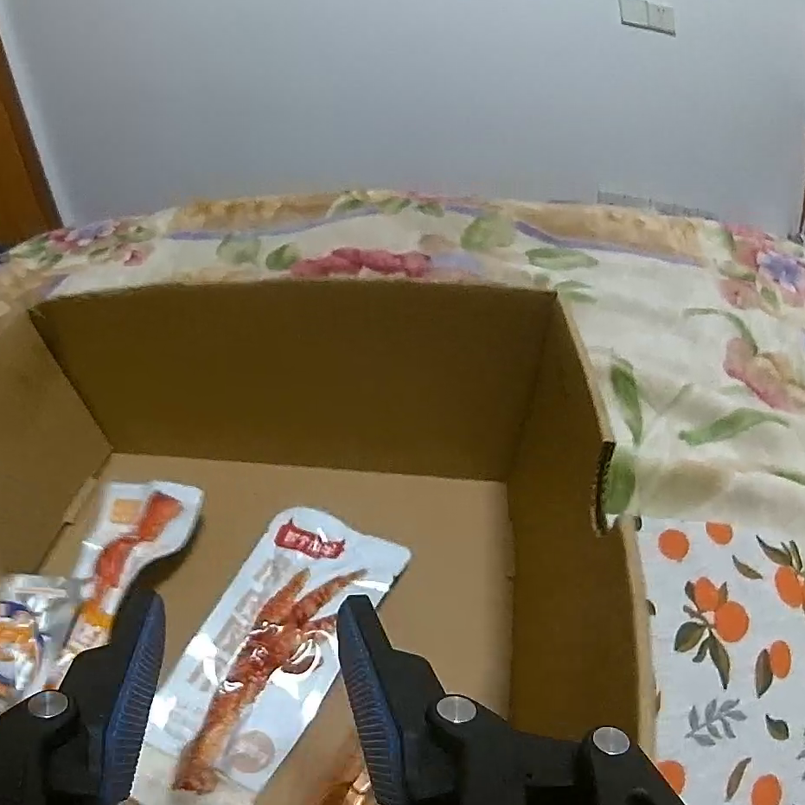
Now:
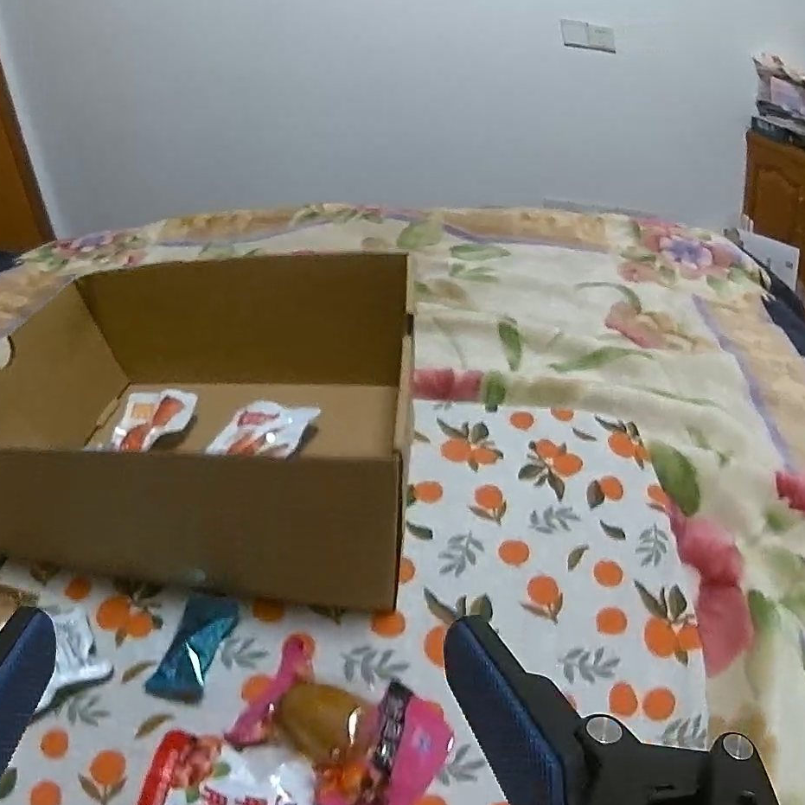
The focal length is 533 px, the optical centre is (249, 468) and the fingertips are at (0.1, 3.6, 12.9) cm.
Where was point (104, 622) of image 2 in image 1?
out of view
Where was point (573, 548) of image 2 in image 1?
[735, 764]
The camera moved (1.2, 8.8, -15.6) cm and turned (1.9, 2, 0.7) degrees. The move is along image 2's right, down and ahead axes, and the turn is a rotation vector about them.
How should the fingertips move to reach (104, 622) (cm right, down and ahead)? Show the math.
Same point in image 1: out of view, so can't triangulate
Depth ≈ 32.5 cm
Right of the camera ≈ -9.4 cm
Down from the camera ≈ 9.9 cm
From the fingertips = (right, down, depth) − fingertips = (-9.4, 9.9, 32.5) − (0.1, 3.6, 12.9) = (-9.5, 6.3, 19.6) cm
Between the fingers? no
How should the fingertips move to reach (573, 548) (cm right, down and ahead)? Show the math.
Same point in image 1: (735, 764)
Lens distortion: too large to triangulate
Depth ≈ 29.6 cm
Right of the camera ≈ 21.0 cm
Down from the camera ≈ 5.2 cm
From the fingertips = (right, down, depth) − fingertips = (21.0, 5.2, 29.6) − (0.1, 3.6, 12.9) = (20.9, 1.6, 16.7) cm
Between the fingers? no
